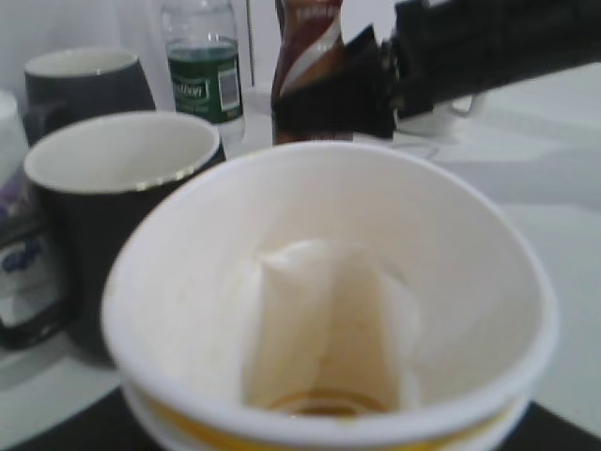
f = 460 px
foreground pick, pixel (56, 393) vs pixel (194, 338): pixel (194, 338)
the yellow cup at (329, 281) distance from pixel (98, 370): 140 mm
